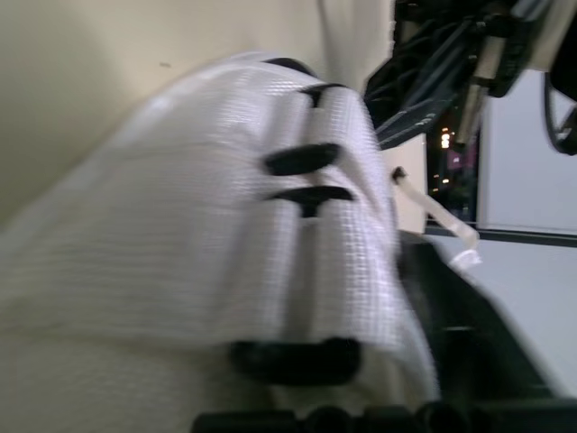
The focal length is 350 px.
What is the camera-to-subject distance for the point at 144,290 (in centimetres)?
7.0

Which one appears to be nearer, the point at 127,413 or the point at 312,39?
the point at 127,413

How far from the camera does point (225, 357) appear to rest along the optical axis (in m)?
0.06

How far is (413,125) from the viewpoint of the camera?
134mm

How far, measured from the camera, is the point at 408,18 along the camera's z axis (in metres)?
0.16

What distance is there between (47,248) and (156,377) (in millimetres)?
39

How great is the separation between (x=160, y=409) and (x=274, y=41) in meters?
0.15

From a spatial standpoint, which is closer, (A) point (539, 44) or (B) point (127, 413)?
(B) point (127, 413)

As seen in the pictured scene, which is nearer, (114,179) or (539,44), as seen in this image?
(114,179)

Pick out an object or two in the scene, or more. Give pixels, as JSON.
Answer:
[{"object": "white straps", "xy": [341, 262]}]

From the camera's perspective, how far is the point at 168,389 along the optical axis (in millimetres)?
63

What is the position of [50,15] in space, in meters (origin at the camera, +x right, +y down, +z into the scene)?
(-0.052, -0.044, 0.075)

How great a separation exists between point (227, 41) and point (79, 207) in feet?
0.26

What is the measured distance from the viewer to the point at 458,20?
144mm

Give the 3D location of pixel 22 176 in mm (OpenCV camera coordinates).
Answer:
(-59, -9, 77)

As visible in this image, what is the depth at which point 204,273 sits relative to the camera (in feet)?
0.23

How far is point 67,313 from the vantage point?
6.9 centimetres

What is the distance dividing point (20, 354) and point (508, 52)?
18.2 centimetres
